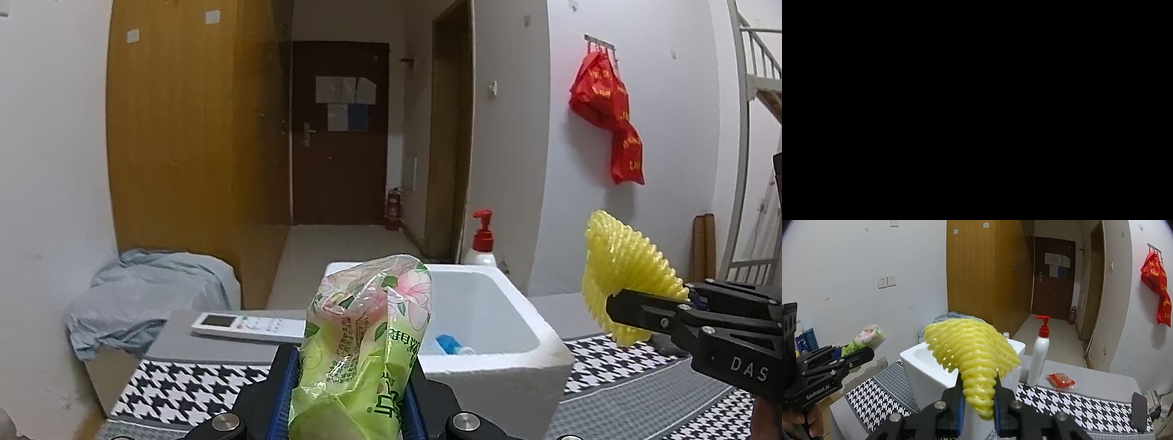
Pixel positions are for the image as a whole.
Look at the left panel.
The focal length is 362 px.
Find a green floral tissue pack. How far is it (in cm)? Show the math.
Position in the image: (364, 357)
Opposite edges: (286, 364), (404, 392)
Size in the image = sqrt((404 - 286)**2 + (392 - 364)**2) = 121 px
Physical size ~ 3.4 cm
Depth = focal length * physical size / size in the image = 362 * 3.4 / 121 = 10.2 cm
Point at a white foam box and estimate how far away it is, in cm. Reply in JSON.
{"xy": [507, 320], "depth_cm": 27.6}
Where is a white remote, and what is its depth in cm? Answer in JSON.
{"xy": [250, 326], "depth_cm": 51.6}
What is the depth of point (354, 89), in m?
3.559
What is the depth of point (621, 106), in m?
1.093
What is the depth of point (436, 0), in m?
2.325
